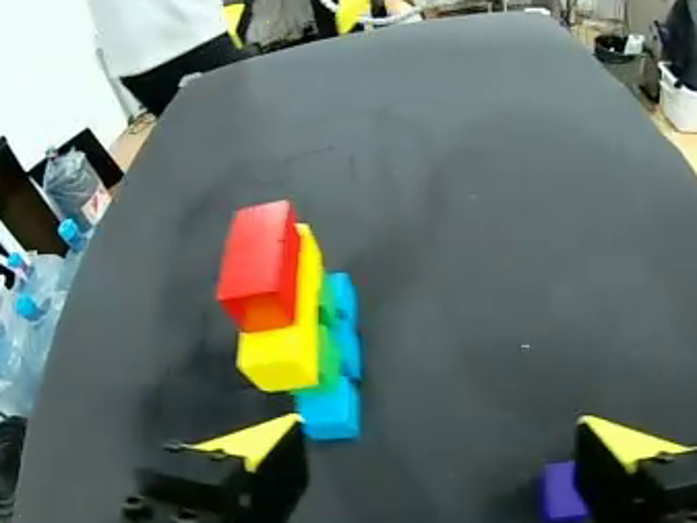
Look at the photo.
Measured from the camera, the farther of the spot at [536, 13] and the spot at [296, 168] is the spot at [536, 13].
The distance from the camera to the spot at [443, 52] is 57.7 centimetres.
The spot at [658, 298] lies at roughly 25.4 centimetres from the camera.
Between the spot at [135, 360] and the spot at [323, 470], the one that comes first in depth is the spot at [323, 470].
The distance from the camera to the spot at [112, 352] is 35.9 centimetres.
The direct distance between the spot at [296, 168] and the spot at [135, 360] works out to 25.4 centimetres.
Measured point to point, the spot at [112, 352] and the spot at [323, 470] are 23.7 centimetres apart.
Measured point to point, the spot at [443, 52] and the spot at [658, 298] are 47.5 centimetres apart.
